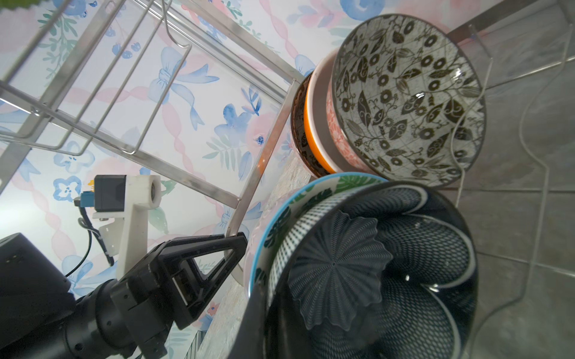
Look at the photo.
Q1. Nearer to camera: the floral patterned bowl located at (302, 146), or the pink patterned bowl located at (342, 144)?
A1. The pink patterned bowl.

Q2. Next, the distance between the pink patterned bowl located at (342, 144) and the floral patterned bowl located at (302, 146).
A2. 3.4 cm.

